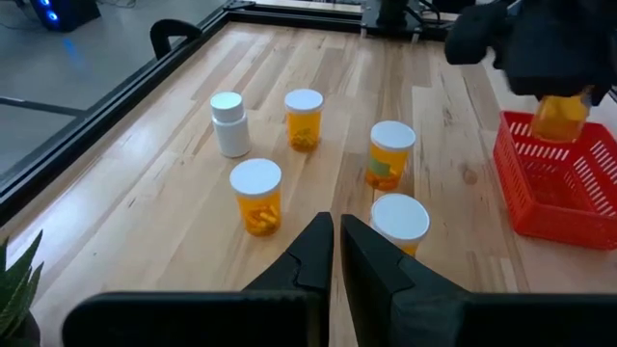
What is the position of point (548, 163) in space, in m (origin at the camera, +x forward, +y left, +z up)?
(0.375, -0.289, 0.015)

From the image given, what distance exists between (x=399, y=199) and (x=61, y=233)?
1.069ft

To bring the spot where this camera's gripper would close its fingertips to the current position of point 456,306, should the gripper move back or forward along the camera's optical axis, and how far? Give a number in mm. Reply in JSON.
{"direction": "back", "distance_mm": 73}

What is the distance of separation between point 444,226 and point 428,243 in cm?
3.0

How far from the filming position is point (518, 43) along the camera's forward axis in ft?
0.704

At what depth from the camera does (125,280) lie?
273 mm

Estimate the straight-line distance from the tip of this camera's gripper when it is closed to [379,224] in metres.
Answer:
0.135

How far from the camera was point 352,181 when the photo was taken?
1.183 ft

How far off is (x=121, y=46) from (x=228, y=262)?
3.124 metres

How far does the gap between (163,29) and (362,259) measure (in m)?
0.664

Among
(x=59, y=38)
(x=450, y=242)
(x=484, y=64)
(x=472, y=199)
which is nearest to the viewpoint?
(x=450, y=242)

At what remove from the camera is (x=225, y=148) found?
0.380 m

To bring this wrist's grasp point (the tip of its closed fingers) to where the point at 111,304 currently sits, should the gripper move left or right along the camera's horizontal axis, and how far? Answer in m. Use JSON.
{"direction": "left", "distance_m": 0.033}

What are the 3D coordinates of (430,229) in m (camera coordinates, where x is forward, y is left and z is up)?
(0.314, -0.121, -0.055)

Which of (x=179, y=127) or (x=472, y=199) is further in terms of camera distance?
(x=179, y=127)

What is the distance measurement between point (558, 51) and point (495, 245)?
0.598 feet

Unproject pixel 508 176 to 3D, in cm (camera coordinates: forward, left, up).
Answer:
(33.5, -21.4, -0.1)

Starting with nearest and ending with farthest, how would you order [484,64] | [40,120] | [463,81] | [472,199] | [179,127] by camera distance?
1. [472,199]
2. [179,127]
3. [463,81]
4. [484,64]
5. [40,120]

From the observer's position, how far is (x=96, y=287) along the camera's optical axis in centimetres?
26.7

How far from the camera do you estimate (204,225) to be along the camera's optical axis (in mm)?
315

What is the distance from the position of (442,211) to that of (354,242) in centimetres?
28.1

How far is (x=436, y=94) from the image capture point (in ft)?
1.633

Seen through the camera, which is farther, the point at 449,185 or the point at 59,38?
the point at 59,38

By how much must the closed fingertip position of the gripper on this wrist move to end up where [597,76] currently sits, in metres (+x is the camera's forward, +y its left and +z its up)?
(0.076, -0.163, 0.079)

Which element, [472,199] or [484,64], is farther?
[484,64]

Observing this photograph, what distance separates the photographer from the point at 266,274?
0.065 metres

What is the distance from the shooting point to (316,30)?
0.684 meters
